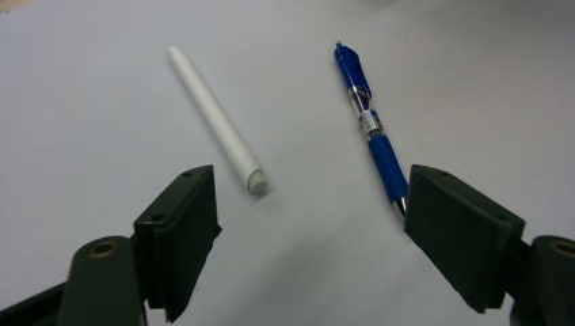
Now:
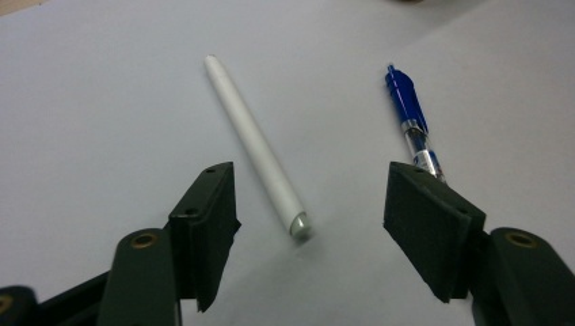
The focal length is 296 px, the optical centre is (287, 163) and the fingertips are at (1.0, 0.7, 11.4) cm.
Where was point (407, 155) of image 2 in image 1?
[354, 117]
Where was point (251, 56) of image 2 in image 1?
[212, 45]
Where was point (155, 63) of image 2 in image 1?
[122, 56]
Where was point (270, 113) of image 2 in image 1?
[230, 92]
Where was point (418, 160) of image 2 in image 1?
[361, 119]
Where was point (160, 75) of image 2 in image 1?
[127, 67]
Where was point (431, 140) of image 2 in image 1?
[375, 103]
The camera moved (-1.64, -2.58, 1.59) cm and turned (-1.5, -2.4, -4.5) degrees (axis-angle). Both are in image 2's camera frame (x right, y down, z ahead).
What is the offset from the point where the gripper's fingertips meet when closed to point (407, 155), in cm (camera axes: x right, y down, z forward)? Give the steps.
Same point in image 1: (354, 117)
Lens distortion: small
Corrected for the turn = (354, 117) rotated by (1.5, 2.4, 4.5) degrees = (371, 114)
Parallax in y = 114 - 155 = -41 px
Pixels from centre = 114 - 163 = -49 px
Depth = (focal length · move down - pixels from centre · move ahead) / parallax = (296 · (-2.58) - (-49) · 1.59) / (-41) = (-763.68 - (-77.91)) / (-41) = -685.77 / (-41) = 16.7 cm
Right of the camera = (x - centre x) · depth / focal length = (407 - 287) · 16.7 / 296 = 6.8 cm
Down from the camera = (y - centre y) · depth / focal length = (155 - 163) · 16.7 / 296 = -0.5 cm
From the fingertips = (right, down, depth) - fingertips = (6.8, -0.5, 16.7) - (1.0, 0.7, 11.4) = (5.8, -1.2, 5.3) cm
Between the fingers? no
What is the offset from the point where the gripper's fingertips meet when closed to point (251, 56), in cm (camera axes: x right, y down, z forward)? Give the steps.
Same point in image 1: (212, 45)
Lens distortion: small
Corrected for the turn = (212, 45) rotated by (1.5, 2.4, 4.5) degrees = (234, 32)
Parallax in y = 32 - 56 = -24 px
Pixels from centre = 32 - 163 = -131 px
Depth = (focal length · move down - pixels from centre · move ahead) / parallax = (296 · (-2.58) - (-131) · 1.59) / (-24) = (-763.68 - (-208.29)) / (-24) = -555.39 / (-24) = 23.1 cm
Right of the camera = (x - centre x) · depth / focal length = (251 - 287) · 23.1 / 296 = -2.8 cm
Down from the camera = (y - centre y) · depth / focal length = (56 - 163) · 23.1 / 296 = -8.4 cm
From the fingertips = (right, down, depth) - fingertips = (-2.8, -8.4, 23.1) - (1.0, 0.7, 11.4) = (-3.8, -9.1, 11.7) cm
Between the fingers? no
